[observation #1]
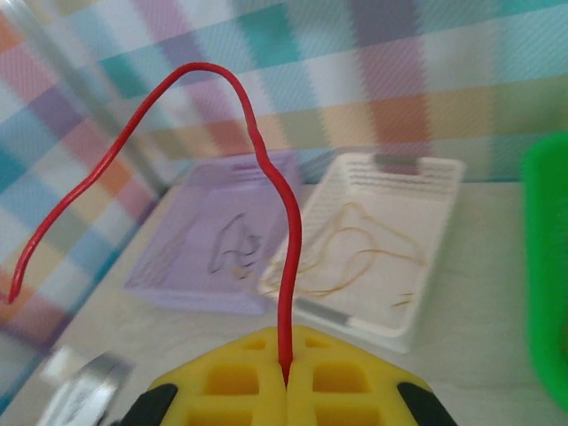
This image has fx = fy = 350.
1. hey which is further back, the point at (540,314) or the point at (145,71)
point at (145,71)
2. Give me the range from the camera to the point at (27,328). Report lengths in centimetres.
68.7
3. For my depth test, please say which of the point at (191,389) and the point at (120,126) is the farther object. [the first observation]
point at (120,126)
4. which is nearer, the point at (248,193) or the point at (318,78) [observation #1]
point at (318,78)
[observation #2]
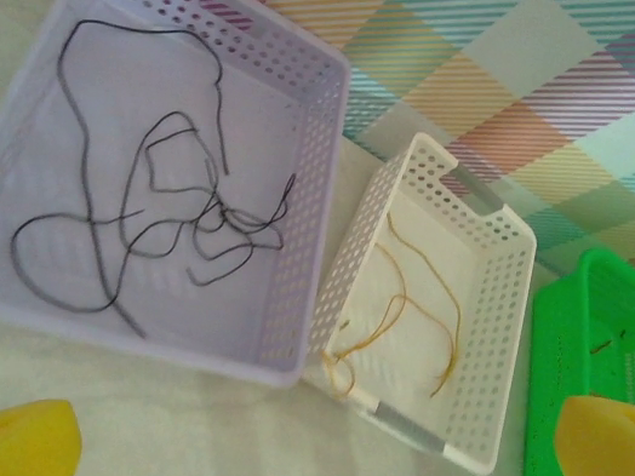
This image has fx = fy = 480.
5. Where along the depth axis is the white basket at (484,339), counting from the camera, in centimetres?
54.0
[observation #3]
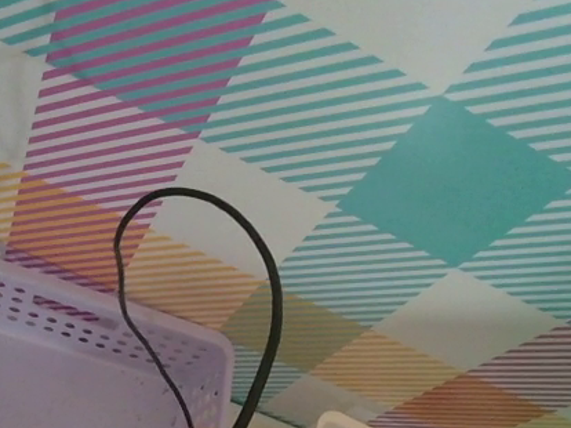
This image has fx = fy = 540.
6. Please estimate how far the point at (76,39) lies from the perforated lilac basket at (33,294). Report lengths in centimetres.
20.9
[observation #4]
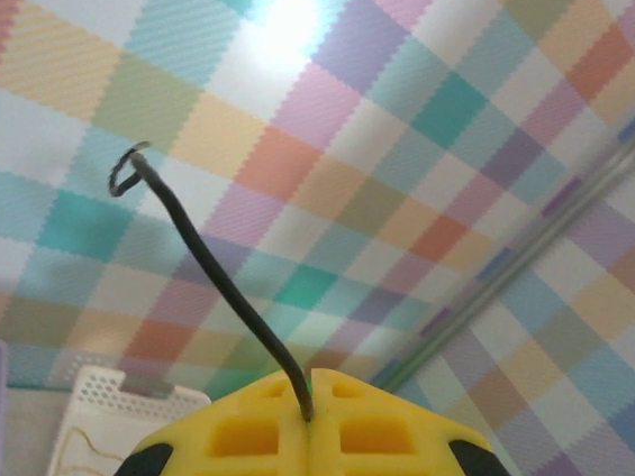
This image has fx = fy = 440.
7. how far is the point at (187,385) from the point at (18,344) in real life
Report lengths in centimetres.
28.8
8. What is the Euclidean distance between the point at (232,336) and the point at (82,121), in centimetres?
43.0
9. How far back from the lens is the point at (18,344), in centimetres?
60.0
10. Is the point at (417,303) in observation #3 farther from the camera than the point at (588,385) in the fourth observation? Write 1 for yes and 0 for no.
0
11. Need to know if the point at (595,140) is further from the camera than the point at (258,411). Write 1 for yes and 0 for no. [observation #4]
1
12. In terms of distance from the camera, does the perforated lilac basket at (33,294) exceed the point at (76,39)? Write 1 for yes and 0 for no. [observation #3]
1
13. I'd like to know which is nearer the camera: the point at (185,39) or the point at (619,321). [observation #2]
point at (185,39)
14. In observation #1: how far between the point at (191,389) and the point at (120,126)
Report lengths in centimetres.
88.5
